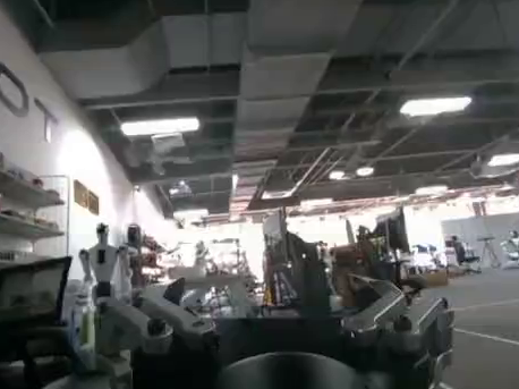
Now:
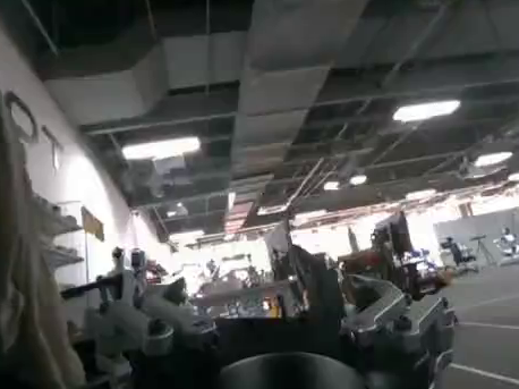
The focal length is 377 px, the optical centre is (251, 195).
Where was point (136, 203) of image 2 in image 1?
[138, 179]
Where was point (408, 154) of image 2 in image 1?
[416, 149]
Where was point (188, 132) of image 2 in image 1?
[188, 112]
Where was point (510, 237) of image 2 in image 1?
[518, 241]
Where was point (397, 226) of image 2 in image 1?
[395, 222]
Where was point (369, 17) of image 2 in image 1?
[375, 5]
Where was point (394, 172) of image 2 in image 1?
[403, 166]
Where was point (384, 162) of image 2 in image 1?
[393, 155]
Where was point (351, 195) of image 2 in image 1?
[359, 186]
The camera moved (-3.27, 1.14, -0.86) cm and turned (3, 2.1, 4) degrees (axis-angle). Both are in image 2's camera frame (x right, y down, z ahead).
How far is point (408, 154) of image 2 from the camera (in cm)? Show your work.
Match in image 1: (416, 149)
Lens distortion: small
With the camera's turn undone = (416, 149) rotated by (-3, -2.1, -4) degrees = (396, 159)
Parallax in x = 396 − 408 = -12 px
Pixels from centre = 396 − 251 = 145 px
Depth = (focal length × move right − pixels from centre × move ahead) ÷ parallax = (377 × (-3.27) − 145 × (-0.86)) ÷ (-12) = (-1232.79 − (-124.7)) ÷ (-12) = -1108.09 ÷ (-12) = 92.3 cm
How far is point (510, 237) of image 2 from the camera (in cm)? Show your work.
Match in image 1: (518, 241)
Lens distortion: small
With the camera's turn undone = (518, 241) rotated by (-3, -2.1, -4) degrees = (503, 242)
Parallax in x = 503 − 510 = -7 px, too small to triangulate
Depth by eye ≈ 88.8 cm
